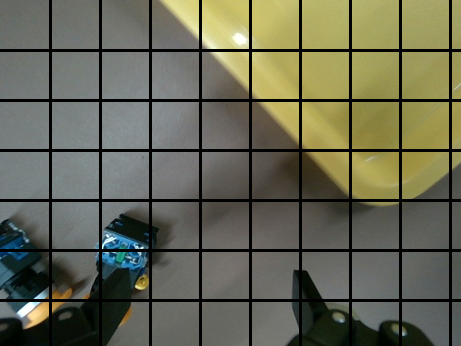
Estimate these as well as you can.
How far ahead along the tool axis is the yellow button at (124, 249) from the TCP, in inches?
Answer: 1.3
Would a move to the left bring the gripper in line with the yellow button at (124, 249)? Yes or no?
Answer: Yes.
